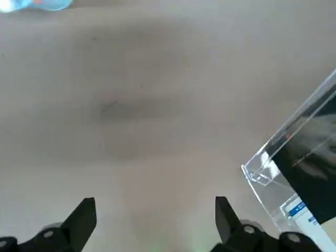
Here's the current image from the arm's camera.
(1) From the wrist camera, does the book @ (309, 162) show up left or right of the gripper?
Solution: Right!
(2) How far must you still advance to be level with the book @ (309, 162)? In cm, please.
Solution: Close to 15.9 cm.
